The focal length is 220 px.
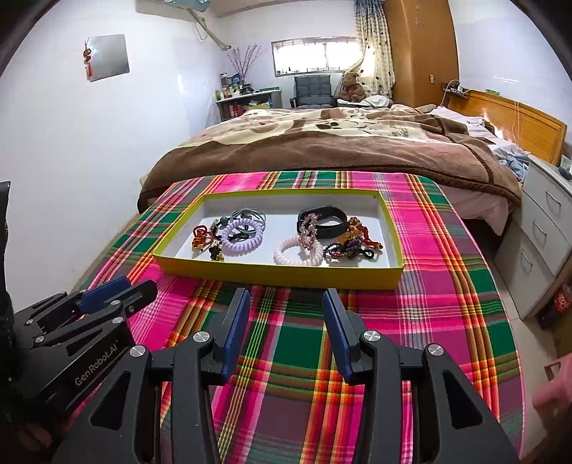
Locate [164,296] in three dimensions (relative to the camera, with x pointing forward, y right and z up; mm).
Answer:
(228, -142, -68)

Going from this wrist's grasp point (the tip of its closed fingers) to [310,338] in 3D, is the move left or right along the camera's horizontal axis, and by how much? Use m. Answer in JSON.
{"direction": "right", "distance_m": 0.022}

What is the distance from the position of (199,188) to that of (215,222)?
7.41 inches

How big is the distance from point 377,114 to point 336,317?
1460 mm

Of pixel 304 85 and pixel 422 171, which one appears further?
pixel 304 85

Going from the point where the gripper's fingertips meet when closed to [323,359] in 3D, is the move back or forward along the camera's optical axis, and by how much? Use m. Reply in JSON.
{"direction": "forward", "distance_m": 0.030}

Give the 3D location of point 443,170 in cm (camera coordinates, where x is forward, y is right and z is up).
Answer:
(59.4, 55.9, 24.2)

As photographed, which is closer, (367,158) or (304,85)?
(367,158)

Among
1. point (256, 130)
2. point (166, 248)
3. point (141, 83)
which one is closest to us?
point (166, 248)

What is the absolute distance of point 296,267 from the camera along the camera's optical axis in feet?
0.655

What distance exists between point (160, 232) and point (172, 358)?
1.074 ft

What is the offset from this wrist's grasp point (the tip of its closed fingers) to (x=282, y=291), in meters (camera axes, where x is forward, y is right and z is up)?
(0.091, -0.003, -0.016)

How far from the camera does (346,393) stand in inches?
5.20

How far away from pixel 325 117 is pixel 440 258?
4.236ft

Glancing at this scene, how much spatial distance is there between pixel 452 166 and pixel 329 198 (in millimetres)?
647

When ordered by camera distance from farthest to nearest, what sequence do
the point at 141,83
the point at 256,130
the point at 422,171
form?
1. the point at 141,83
2. the point at 256,130
3. the point at 422,171

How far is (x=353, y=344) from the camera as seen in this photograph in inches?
2.87

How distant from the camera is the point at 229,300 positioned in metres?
0.217

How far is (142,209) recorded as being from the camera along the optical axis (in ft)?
2.949

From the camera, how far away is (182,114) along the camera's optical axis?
175.4 centimetres

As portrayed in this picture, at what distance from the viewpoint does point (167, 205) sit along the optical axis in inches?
16.25

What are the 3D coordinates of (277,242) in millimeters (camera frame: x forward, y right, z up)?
(278, -8, -3)

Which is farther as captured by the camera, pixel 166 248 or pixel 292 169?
pixel 292 169

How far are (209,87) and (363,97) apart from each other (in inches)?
73.69

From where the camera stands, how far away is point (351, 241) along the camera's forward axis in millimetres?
229

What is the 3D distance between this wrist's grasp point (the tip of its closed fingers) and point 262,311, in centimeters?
8.4

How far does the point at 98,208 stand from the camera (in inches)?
41.76
